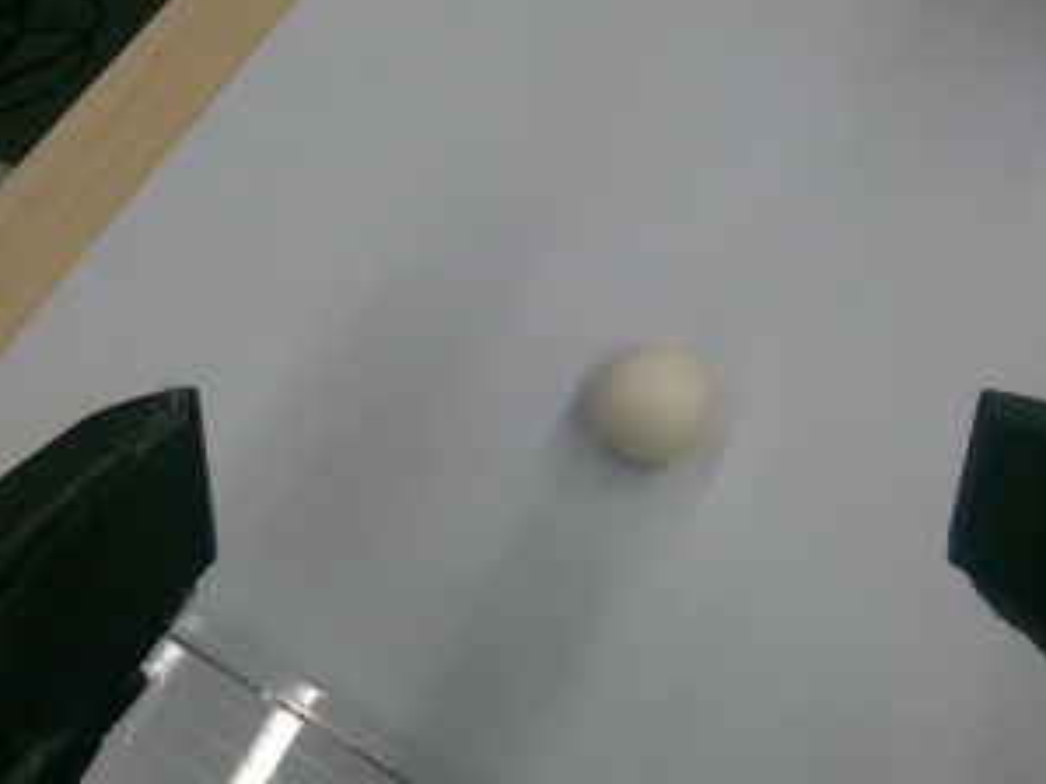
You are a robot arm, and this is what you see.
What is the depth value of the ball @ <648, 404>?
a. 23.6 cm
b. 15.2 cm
a. 23.6 cm
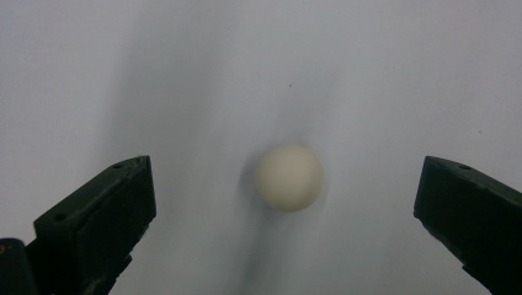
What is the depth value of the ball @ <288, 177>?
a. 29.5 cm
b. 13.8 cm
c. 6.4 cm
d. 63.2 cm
b. 13.8 cm
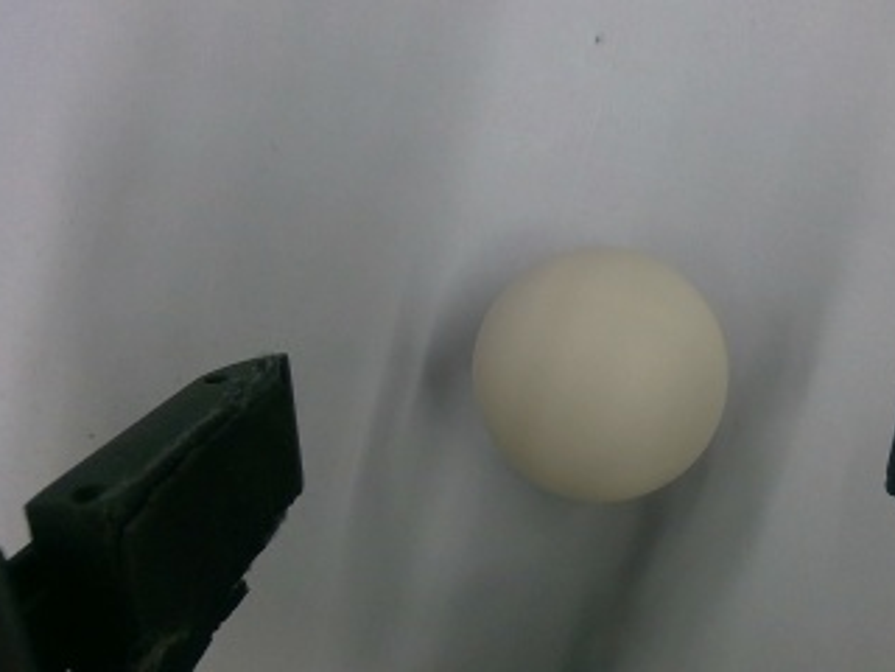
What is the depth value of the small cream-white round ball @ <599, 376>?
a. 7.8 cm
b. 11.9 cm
a. 7.8 cm
